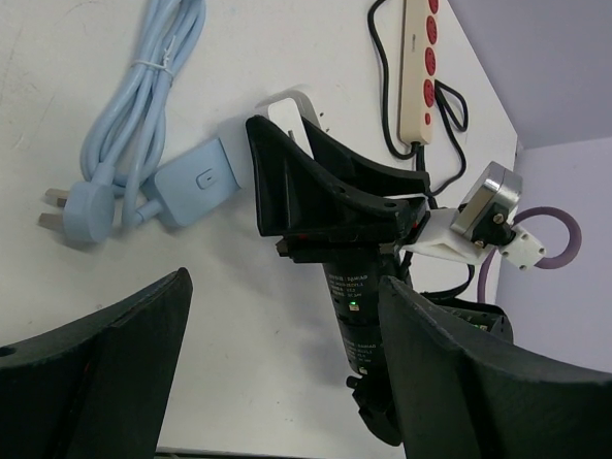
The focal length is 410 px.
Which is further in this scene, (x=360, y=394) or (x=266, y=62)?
(x=266, y=62)

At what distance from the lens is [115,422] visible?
9.0cm

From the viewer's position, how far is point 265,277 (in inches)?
14.72

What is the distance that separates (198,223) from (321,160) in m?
0.111

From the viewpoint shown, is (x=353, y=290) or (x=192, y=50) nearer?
(x=353, y=290)

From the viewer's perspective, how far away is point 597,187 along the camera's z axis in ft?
2.737

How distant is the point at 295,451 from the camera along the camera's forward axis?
15.74 inches

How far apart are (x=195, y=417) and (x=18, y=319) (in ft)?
0.504

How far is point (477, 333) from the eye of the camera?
0.301 feet

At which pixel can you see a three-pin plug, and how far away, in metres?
(78,211), 0.234 metres

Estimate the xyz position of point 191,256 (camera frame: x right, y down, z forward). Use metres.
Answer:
(-0.091, 0.021, 0.319)

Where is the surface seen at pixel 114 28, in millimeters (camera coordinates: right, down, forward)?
(-134, -140, 278)

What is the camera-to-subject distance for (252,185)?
30.4 centimetres

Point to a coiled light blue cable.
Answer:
(141, 109)

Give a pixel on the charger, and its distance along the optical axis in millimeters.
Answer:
[291,113], 288 millimeters

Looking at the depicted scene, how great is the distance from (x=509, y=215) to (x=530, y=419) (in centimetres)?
19.9

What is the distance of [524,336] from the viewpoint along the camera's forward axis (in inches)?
32.00

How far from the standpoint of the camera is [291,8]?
0.402m

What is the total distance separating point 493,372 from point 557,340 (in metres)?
0.864
